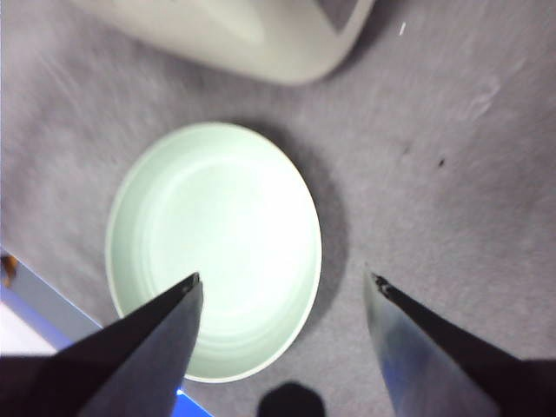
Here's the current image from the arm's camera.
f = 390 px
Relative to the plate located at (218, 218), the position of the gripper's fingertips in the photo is lower.
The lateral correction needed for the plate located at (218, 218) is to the left.
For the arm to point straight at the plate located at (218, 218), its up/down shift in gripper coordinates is 0.06 metres down.
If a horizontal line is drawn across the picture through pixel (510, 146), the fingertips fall below it.
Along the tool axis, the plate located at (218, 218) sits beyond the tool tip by 0.19 metres.
